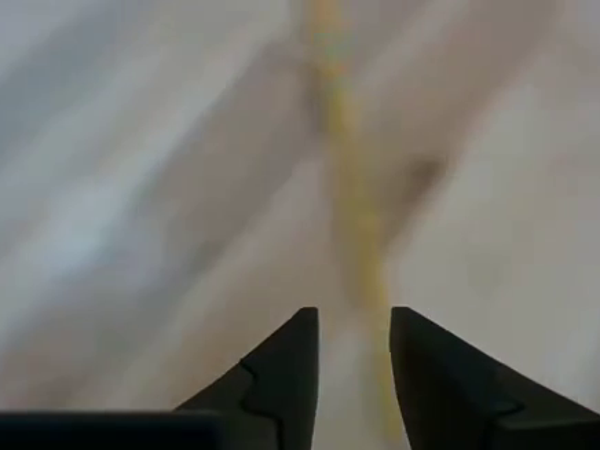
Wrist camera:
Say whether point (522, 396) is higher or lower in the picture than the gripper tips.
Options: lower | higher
lower
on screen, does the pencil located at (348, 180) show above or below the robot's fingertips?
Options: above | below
above
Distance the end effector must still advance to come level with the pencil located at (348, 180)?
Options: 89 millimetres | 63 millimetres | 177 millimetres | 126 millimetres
63 millimetres
